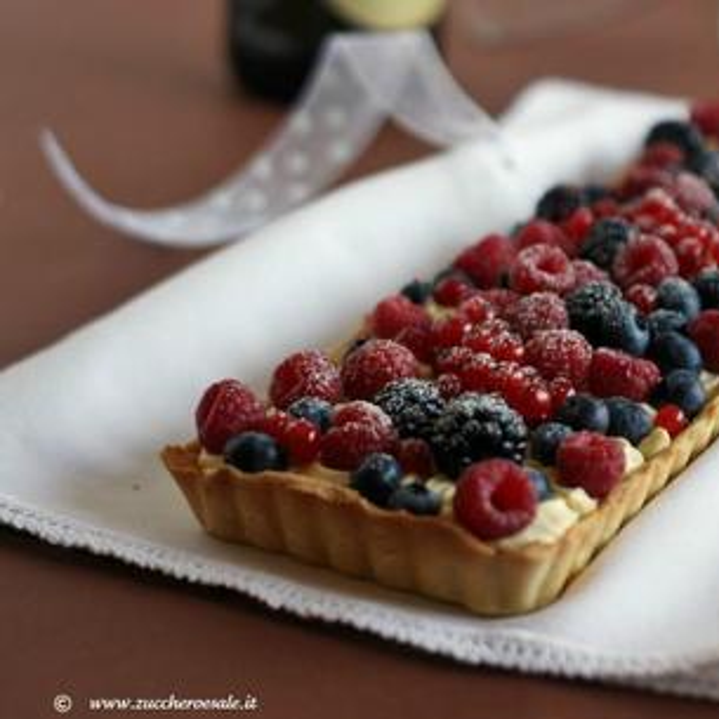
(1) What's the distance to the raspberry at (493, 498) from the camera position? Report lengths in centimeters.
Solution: 59.0
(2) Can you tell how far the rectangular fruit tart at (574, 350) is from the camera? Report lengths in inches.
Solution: 25.5
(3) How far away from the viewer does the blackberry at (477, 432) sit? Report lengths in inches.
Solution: 23.8
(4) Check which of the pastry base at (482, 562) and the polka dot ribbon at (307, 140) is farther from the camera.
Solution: polka dot ribbon
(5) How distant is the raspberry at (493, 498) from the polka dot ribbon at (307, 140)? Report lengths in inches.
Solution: 13.3
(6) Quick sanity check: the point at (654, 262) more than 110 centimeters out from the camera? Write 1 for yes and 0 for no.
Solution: 0
